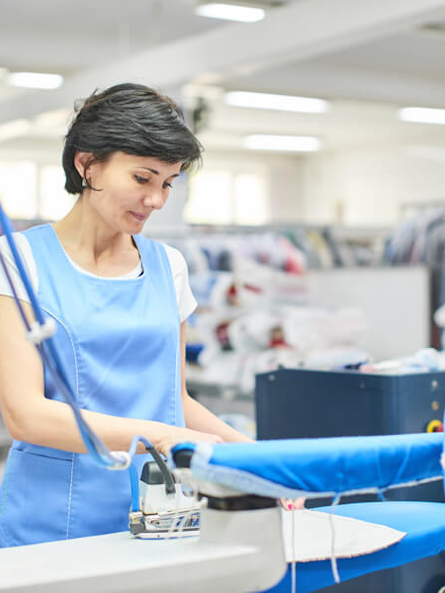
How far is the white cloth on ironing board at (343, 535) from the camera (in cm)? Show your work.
Endpoints: (283, 535), (405, 535)
Actual size ≈ 17.8 cm
Size in pixels = 405 - 283 = 122 px
Focal length ≈ 880 px
Distance from the camera = focal length * actual size / size in pixels = 880 * 17.8 / 122 = 128.4 cm
